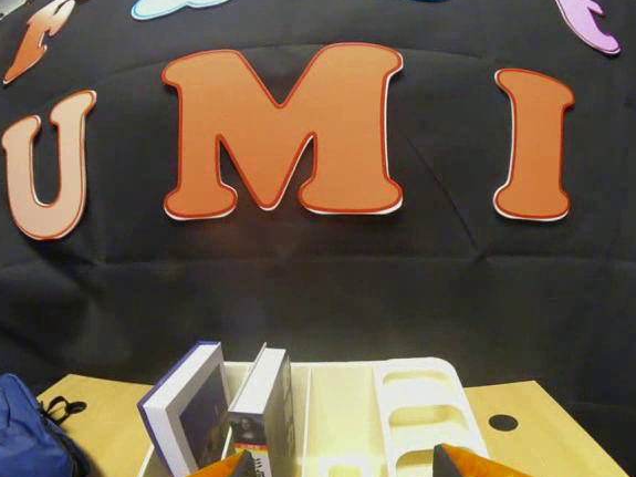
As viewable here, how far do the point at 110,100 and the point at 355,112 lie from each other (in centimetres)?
41.2

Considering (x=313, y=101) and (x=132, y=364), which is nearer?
(x=313, y=101)

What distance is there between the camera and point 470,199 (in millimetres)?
502

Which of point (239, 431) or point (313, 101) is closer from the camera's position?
point (239, 431)

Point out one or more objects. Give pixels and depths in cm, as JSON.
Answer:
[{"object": "cream plastic slotted bookshelf", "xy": [417, 421], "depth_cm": 32.3}]

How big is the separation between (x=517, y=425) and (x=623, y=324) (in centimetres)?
36.9

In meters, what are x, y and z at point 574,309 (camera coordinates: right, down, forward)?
(0.488, 0.129, 0.534)

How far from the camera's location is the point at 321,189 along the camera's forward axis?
1.666ft

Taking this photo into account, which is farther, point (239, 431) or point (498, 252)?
point (498, 252)

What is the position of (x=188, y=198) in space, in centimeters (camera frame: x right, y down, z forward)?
(-19.8, -7.5, 52.1)

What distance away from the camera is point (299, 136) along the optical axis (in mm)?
492

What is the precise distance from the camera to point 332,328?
568 mm

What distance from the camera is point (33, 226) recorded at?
1.774 feet

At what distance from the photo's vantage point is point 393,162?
0.496m

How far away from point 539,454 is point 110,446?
0.714 metres

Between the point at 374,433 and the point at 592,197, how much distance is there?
570 millimetres

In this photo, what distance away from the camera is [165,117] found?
49.6cm

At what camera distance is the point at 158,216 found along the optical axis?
532 millimetres
